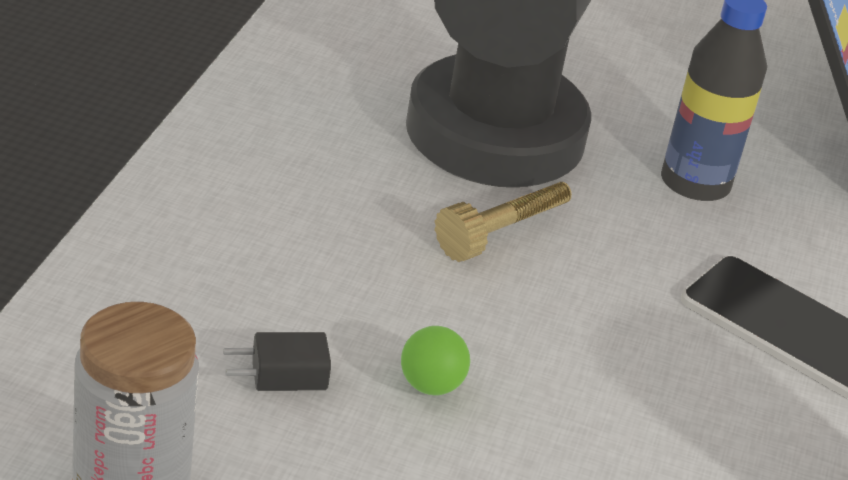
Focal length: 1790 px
- Estimate depth: the bolt at column 474, row 228. Roughly is fine. Reply in plain English.
- That's 1.2m.
- Which object, the charger at column 286, row 361 or the bottle at column 717, row 104, has more distance to the camera? Reply in plain English.
- The bottle is further away.
- From this vantage point, how far off is the ball at column 435, row 360? Roughly is fine. Reply in plain English.
- The camera is 1.1m from the ball at column 435, row 360.
